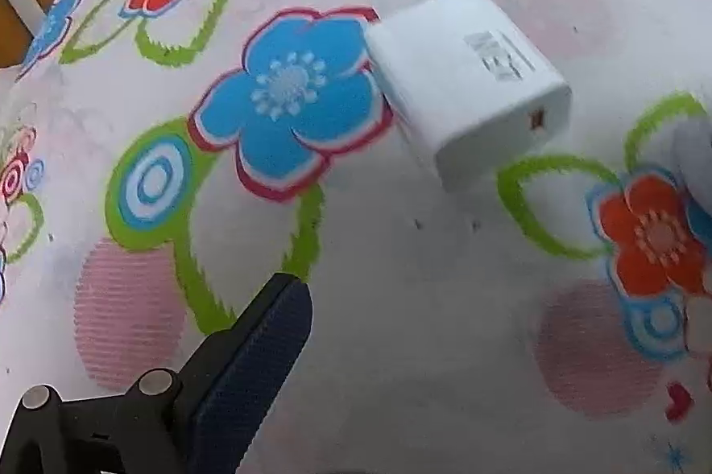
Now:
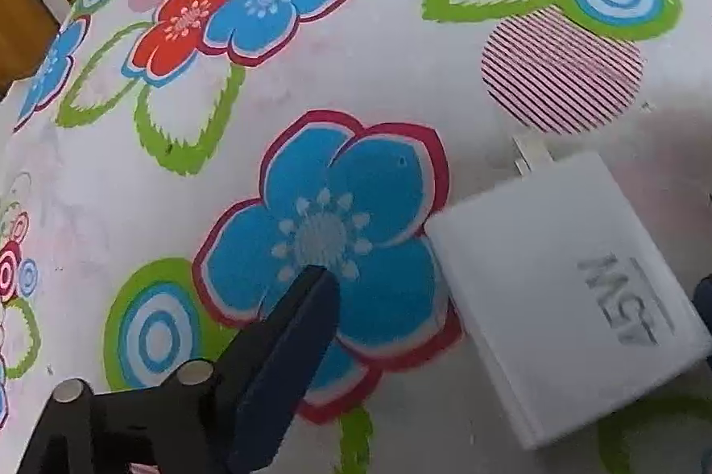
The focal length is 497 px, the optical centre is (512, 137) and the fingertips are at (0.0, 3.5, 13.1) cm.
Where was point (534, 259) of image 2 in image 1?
[435, 40]
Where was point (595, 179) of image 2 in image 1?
out of view
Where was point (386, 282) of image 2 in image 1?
[337, 98]
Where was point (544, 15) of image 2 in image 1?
out of view
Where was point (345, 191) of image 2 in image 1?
[307, 51]
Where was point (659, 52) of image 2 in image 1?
out of view
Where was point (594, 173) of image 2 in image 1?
out of view
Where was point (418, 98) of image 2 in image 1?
out of view
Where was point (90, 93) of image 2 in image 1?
[91, 35]
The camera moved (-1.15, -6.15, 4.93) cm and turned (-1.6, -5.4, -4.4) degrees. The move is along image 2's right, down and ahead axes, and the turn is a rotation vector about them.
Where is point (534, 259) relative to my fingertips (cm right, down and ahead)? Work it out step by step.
Same point in image 1: (435, 40)
Lens distortion: small
Corrected for the turn = (435, 40) rotated by (1.6, 5.4, 4.4) degrees = (490, 23)
Parallax in y = 23 − 259 = -236 px
Pixels from centre = 23 − 137 = -114 px
Depth = (focal length × move down − pixels from centre × move ahead) ÷ parallax = (497 × (-6.15) − (-114) × 4.93) ÷ (-236) = (-3056.55 − (-562.02)) ÷ (-236) = -2494.53 ÷ (-236) = 10.6 cm
Right of the camera = (x − centre x) × depth ÷ focal length = (534 − 512) × 10.6 ÷ 497 = 0.5 cm
Down from the camera = (y − centre y) × depth ÷ focal length = (259 − 137) × 10.6 ÷ 497 = 2.6 cm
From the fingertips = (right, down, depth) − fingertips = (0.5, 2.6, 10.6) − (0.0, 3.5, 13.1) = (0.5, -0.9, -2.5) cm
If I closed now, would that point be between the fingertips? maybe
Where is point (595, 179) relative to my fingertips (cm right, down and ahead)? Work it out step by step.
Same point in image 1: out of view, so can't triangulate
Depth by eye ≈ 11.1 cm
Right of the camera = (x − centre x) × depth ÷ focal length = (595 − 512) × 11.1 ÷ 497 = 1.9 cm
Down from the camera = (y − centre y) × depth ÷ focal length = (179 − 137) × 11.1 ÷ 497 = 0.9 cm
From the fingertips = (right, down, depth) − fingertips = (1.9, 0.9, 11.1) − (0.0, 3.5, 13.1) = (1.9, -2.6, -2.0) cm
If I closed now, would that point be between the fingertips? no
